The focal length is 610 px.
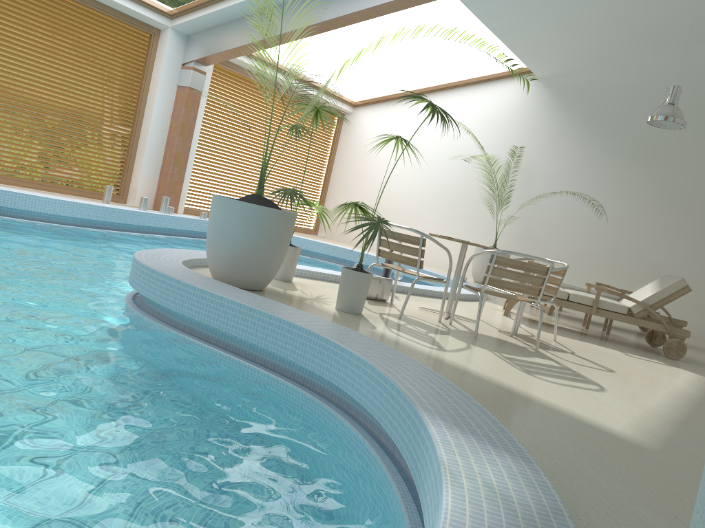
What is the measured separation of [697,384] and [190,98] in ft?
28.4

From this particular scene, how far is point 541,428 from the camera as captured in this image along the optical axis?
271 centimetres

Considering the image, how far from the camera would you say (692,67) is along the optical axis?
34.3ft

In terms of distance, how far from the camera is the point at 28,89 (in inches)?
355

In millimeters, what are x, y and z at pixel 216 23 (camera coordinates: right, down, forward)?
(-2212, -3925, 9932)

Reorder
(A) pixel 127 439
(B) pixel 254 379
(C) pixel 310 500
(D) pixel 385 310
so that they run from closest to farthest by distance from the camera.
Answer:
(C) pixel 310 500 → (A) pixel 127 439 → (B) pixel 254 379 → (D) pixel 385 310

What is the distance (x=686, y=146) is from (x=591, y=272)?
2.65 meters

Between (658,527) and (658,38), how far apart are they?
33.4 ft

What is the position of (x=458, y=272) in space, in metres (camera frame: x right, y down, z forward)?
(0.99, 0.08, 5.71)

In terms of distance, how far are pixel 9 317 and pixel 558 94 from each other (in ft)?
35.5

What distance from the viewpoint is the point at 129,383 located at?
2826 mm

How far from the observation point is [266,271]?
456 cm

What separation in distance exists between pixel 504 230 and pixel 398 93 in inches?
158

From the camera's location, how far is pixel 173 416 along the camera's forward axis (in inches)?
101

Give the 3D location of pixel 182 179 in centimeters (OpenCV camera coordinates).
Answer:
(-297, -149, 1068)

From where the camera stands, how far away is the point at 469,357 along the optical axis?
3981 millimetres

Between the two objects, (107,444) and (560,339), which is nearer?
(107,444)

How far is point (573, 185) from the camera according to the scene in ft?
37.7

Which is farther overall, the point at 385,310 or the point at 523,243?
the point at 523,243

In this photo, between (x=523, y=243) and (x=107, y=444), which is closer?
(x=107, y=444)

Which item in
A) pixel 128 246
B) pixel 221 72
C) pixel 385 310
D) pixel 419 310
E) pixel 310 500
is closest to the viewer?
pixel 310 500

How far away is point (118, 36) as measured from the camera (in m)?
10.00

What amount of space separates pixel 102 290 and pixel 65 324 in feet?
3.78
